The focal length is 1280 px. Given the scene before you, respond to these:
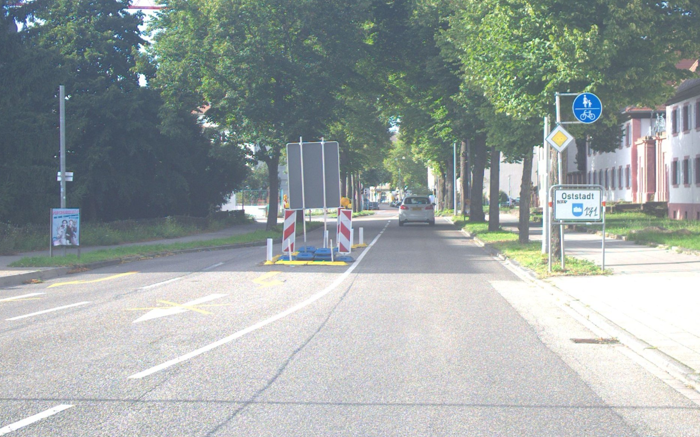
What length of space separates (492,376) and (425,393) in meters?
1.35

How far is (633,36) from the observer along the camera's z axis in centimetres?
2456

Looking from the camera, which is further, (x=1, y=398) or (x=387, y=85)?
(x=387, y=85)

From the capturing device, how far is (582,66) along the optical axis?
25223 mm

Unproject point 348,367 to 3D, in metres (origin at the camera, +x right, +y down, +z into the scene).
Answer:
(-0.01, 1.40, 12.12)

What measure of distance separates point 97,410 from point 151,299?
9769 mm

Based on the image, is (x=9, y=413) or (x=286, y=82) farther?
(x=286, y=82)

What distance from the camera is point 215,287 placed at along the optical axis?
22.1 m

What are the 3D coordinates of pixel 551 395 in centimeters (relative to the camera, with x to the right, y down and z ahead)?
(166, 145, 1059)

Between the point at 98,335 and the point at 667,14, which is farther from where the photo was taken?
the point at 667,14

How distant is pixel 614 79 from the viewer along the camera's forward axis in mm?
25399

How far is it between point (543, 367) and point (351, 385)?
2329 mm

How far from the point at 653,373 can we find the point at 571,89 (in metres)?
14.8

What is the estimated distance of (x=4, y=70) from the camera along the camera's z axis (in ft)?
122

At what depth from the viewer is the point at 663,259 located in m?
29.5

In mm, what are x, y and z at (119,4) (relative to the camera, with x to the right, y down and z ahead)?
(-10885, -10031, 60466)

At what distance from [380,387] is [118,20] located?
167ft

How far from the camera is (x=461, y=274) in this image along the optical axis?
26.7 metres

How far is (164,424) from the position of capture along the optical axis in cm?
879

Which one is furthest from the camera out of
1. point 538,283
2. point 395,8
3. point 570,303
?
point 395,8

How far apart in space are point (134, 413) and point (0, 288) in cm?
1411

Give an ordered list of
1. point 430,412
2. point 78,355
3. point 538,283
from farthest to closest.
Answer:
point 538,283
point 78,355
point 430,412

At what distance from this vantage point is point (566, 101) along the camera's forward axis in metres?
26.2
